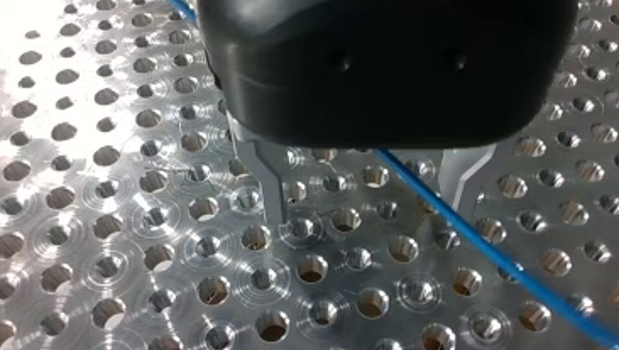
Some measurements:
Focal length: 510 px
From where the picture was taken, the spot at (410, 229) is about 15.8 centimeters away.
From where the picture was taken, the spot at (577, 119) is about 18.5 centimeters away.
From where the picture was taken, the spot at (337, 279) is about 14.9 centimeters away.
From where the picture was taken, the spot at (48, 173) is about 17.3 centimeters away.
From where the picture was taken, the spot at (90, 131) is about 18.4 centimeters away.
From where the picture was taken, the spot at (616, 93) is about 19.3 centimeters away.
